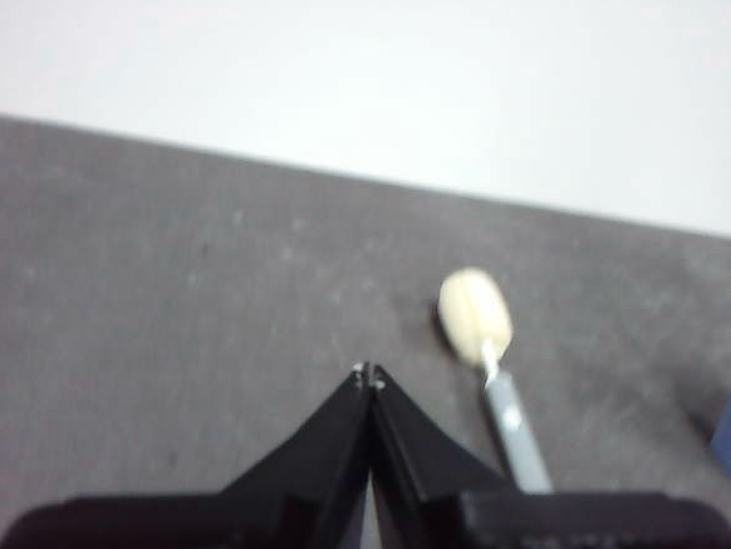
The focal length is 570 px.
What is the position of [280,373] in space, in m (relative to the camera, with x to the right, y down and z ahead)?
(-0.059, 0.070, 0.401)

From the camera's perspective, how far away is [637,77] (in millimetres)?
798

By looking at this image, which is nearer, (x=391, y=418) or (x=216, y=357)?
(x=391, y=418)

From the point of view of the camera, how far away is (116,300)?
0.430 meters

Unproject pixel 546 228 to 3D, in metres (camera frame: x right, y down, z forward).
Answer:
(0.259, -0.067, 0.814)

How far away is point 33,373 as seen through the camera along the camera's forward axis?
348mm

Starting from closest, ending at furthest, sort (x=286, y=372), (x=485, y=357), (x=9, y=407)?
(x=9, y=407), (x=286, y=372), (x=485, y=357)

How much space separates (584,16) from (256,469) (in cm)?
81.0

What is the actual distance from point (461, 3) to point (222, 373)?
56.3cm

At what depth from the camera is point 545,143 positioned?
0.829m

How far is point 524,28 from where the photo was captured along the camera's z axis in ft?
2.426

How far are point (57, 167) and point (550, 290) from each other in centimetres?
55.0

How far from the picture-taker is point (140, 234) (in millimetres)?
529

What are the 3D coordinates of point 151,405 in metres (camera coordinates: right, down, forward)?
(-0.129, 0.079, 0.347)

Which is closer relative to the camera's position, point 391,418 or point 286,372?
point 391,418

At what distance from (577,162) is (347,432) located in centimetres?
84.3

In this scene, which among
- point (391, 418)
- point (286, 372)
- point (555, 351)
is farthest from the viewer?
point (555, 351)

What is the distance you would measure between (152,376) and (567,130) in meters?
0.682

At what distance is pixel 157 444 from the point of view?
32.4 centimetres

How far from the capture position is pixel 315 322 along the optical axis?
47.0 centimetres

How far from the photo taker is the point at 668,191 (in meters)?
0.908

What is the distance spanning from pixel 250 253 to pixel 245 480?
1.555 feet

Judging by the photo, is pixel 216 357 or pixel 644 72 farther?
pixel 644 72
